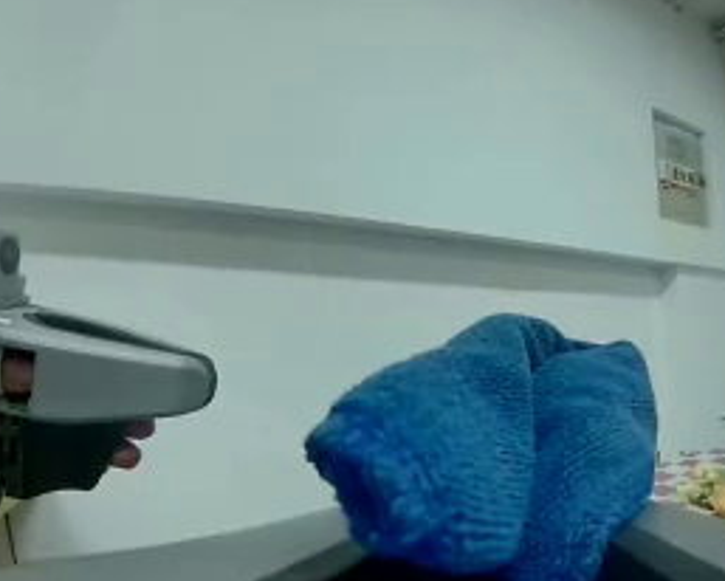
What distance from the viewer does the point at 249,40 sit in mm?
1159

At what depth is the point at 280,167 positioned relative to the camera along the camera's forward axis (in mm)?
1174

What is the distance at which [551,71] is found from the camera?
139.0 cm

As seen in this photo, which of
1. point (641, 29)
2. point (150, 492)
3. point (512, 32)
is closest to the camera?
point (150, 492)

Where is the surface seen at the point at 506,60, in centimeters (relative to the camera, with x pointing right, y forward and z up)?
(47.6, 134.7, 83.8)

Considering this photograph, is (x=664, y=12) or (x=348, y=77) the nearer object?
(x=348, y=77)

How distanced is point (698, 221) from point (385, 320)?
1580mm

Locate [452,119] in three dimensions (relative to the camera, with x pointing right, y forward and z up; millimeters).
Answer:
(269, 1289, 552)

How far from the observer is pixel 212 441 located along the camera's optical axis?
1241mm

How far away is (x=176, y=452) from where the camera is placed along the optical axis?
1214 mm

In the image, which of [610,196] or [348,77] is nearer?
[348,77]

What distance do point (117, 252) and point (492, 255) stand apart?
3.906ft

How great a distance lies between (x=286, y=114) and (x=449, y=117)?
50.6cm

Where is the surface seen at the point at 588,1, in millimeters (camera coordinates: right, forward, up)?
(915, 1460, 1308)

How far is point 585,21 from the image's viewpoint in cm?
145.0

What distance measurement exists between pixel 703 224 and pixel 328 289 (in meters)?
1.76

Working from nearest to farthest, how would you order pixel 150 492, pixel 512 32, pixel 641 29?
1. pixel 150 492
2. pixel 512 32
3. pixel 641 29

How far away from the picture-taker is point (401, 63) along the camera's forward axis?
125.7cm

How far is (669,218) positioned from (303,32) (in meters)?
1.66

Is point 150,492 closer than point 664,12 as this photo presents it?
Yes

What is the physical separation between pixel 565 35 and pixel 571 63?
0.440 ft

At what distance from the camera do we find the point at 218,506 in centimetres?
122.8

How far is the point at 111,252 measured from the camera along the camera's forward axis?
3.969ft
